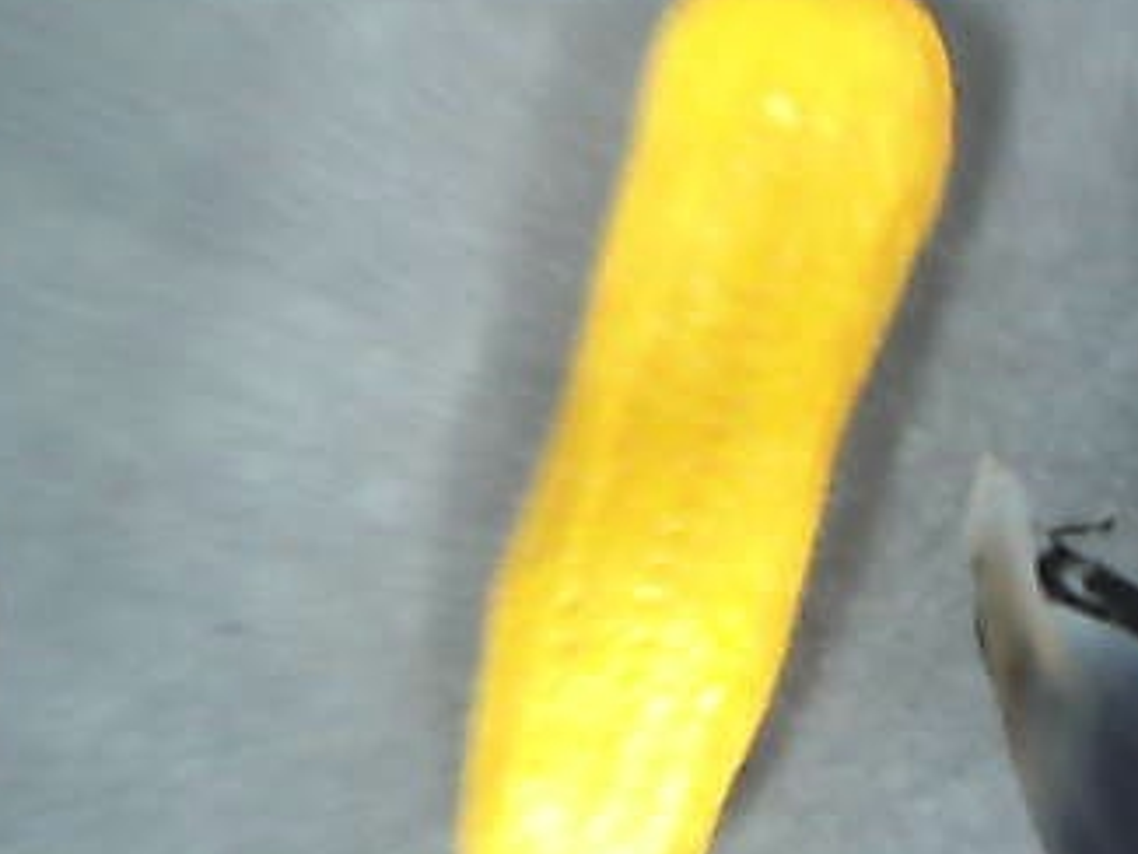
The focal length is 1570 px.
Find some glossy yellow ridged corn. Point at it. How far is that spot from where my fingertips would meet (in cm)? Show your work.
Where the fingertips would meet: pixel (492, 554), depth ≈ 13.4 cm
Glossy yellow ridged corn: pixel (789, 152), depth ≈ 19.5 cm
Forward = object depth − fingertip depth = 19.5 − 13.4 = 6.1 cm
Right of the fingertips ≈ 3.7 cm
Down from the fingertips ≈ -3.8 cm
Total distance = √(forward² + right² + down²) = √(6.1² + 3.7² + (-3.8)²) = 8.1 cm
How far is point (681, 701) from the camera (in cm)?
18.9
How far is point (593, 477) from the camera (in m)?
0.196
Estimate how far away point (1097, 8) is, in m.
0.229
